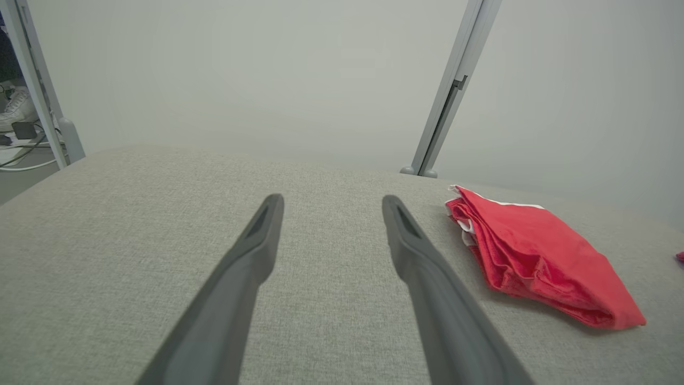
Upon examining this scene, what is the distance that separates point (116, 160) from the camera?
0.367 meters

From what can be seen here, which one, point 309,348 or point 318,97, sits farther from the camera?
point 318,97

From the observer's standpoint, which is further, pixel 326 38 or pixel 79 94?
pixel 79 94

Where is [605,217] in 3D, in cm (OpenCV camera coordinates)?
(45.7, 5.5, 43.0)

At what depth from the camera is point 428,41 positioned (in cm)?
57.8

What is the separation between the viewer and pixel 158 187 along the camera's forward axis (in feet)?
1.029

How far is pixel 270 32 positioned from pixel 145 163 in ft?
1.284

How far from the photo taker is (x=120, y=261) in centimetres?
22.0

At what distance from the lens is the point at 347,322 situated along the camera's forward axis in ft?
0.671

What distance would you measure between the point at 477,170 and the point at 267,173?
2.064ft

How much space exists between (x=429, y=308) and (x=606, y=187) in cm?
107.0

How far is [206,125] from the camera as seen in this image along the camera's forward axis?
0.691m

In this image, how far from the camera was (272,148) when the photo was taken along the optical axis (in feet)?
2.382

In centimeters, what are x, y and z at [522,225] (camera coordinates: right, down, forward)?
(19.7, 4.3, 27.9)

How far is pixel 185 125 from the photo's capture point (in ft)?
2.271

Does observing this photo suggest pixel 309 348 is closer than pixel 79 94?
Yes

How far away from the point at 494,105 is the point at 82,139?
113.3cm
